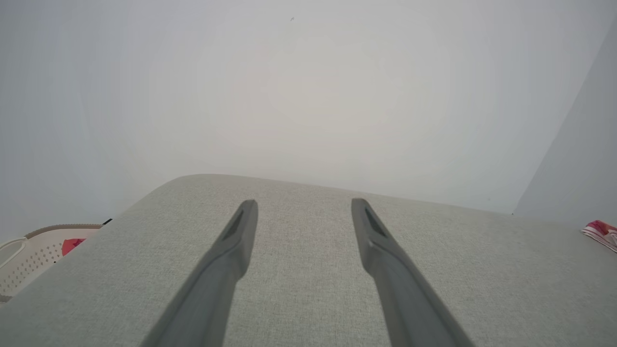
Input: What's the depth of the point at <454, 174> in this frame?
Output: Approx. 70.6 cm
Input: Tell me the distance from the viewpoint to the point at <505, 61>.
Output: Approx. 56.6 cm
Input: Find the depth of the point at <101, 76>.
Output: Approx. 63.3 cm
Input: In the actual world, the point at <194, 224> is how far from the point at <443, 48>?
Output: Approx. 67.2 cm
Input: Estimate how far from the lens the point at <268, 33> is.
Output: Approx. 56.8 cm
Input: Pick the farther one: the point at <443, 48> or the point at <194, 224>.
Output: The point at <443, 48>
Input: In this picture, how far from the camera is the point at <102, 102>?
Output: Approx. 66.4 cm
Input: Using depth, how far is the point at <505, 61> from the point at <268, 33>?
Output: Approx. 59.4 cm
